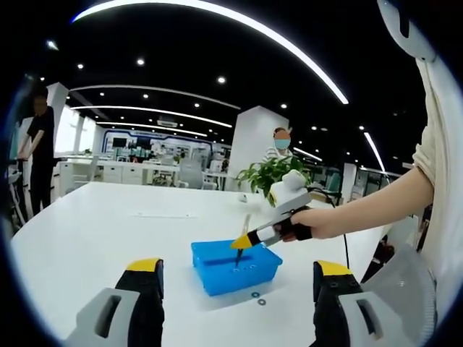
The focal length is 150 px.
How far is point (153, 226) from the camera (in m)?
0.428
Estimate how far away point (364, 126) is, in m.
2.561
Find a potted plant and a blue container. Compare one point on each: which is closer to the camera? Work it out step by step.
Potted plant: pixel (261, 175), depth ≈ 79.5 cm
Blue container: pixel (214, 259), depth ≈ 32.9 cm
Comparison: 32.9 < 79.5
Closer to the camera: blue container
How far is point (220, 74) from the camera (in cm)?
233.5
